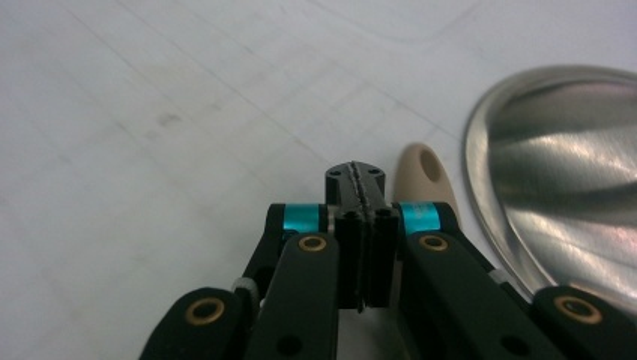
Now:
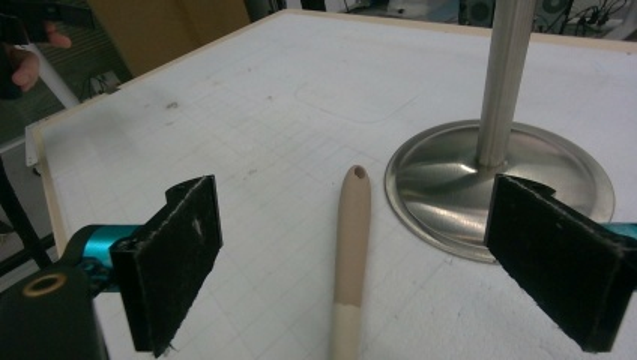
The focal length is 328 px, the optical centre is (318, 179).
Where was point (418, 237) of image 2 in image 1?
hidden
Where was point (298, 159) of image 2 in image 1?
[275, 102]
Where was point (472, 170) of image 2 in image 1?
out of view
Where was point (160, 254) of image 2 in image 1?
on the gripper
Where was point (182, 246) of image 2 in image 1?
on the gripper
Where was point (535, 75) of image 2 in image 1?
out of view
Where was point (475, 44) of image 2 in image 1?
out of view
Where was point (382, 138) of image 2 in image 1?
[436, 78]
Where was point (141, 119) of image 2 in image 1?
out of view
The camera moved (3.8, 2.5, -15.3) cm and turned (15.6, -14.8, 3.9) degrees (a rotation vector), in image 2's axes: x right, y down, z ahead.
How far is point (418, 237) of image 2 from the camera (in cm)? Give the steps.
Same point in image 1: hidden, so can't triangulate
Estimated depth ≈ 21.5 cm
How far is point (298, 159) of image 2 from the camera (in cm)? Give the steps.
Same point in image 1: (275, 102)
Lens distortion: small
Without the rotation = (275, 102) rotated by (-15.6, 14.8, -3.9) degrees = (359, 193)
Disparity in x = 359 - 298 = 61 px
Pixels from centre = 359 - 318 = 41 px
Depth = (focal length × move right - pixels from centre × move ahead) / disparity = (328 × 3.8 - 41 × (-15.3)) / 61 = (1246.4 - (-627.3)) / 61 = 1873.7 / 61 = 30.7 cm
